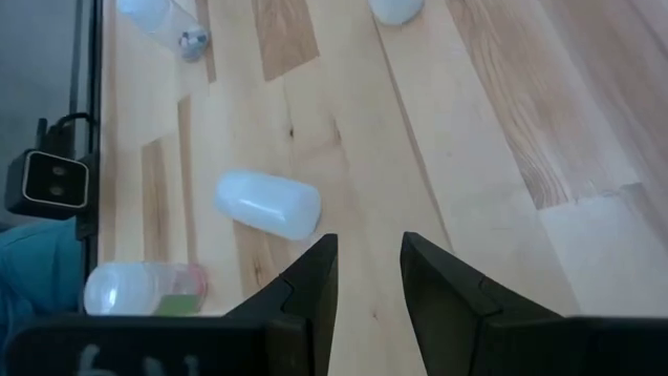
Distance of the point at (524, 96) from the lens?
0.179 m.
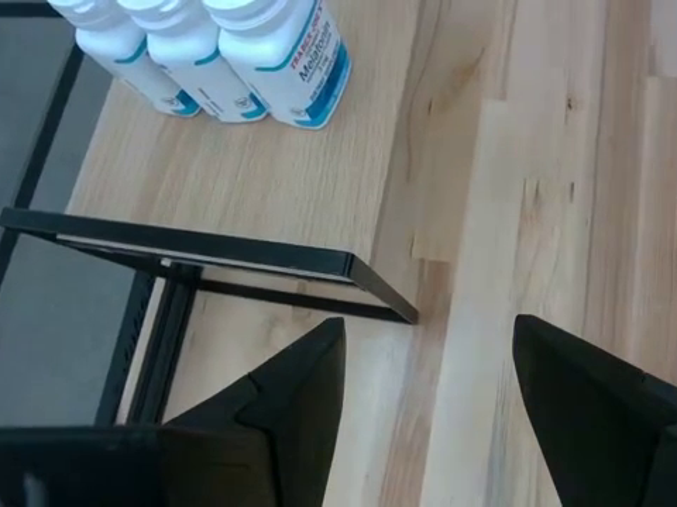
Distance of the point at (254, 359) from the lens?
0.392 m.
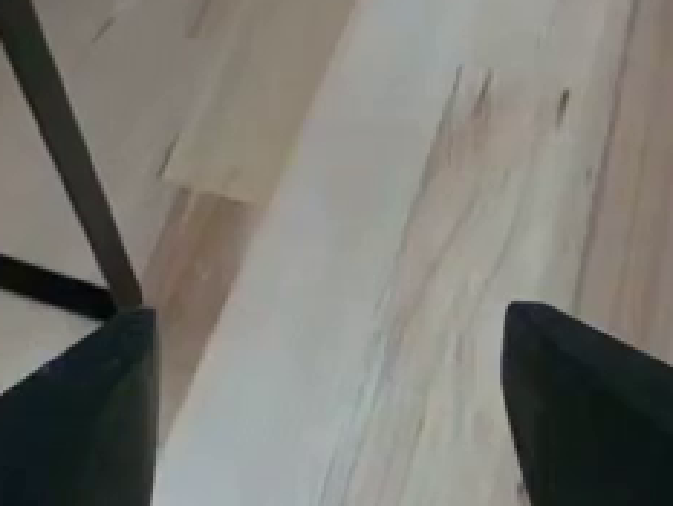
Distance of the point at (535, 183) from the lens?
0.310 m.
